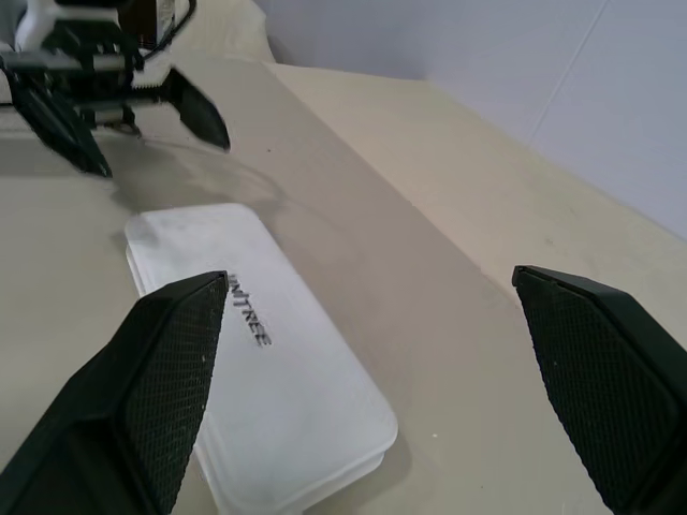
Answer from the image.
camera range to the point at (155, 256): 27 centimeters
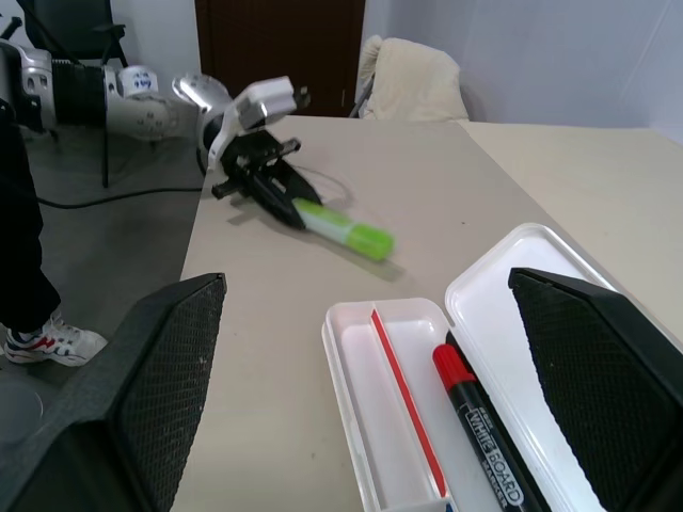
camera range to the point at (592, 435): 7 centimeters
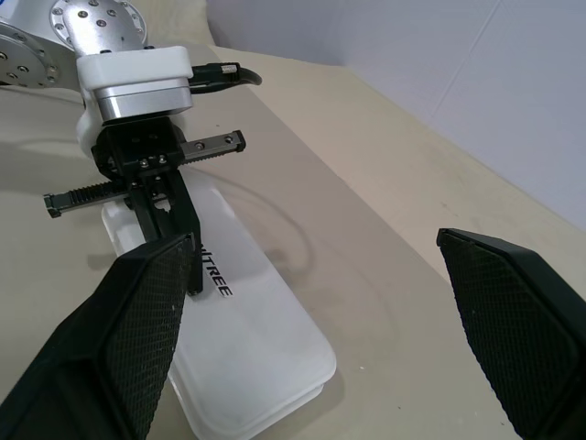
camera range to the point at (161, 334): 8 centimeters
